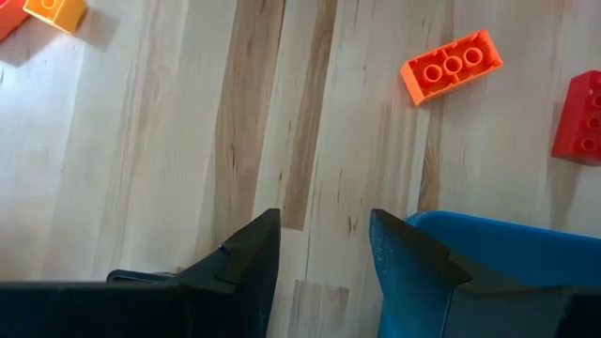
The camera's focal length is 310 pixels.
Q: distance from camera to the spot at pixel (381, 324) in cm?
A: 23.7 centimetres
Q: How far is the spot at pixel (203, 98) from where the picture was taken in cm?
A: 26.5 centimetres
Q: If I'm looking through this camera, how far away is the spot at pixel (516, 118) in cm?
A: 24.1 centimetres
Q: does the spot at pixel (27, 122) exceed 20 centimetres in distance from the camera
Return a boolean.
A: True
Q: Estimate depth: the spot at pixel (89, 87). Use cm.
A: 27.4 centimetres
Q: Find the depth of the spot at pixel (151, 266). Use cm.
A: 26.0 centimetres
